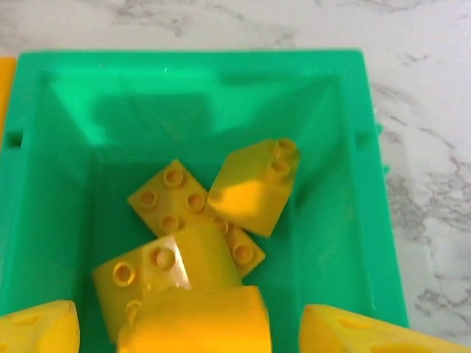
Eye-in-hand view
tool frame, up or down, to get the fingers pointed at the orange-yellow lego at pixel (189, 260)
down
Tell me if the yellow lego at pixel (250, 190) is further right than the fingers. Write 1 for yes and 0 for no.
1
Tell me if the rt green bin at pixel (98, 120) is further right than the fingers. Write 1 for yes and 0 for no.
0
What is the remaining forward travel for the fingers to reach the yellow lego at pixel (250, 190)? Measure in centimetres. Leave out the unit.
7.1
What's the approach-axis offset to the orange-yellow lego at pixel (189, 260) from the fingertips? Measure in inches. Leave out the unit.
2.1
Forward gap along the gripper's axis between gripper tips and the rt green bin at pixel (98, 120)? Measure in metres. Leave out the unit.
0.084
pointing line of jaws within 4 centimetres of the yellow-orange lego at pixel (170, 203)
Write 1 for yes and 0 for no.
1
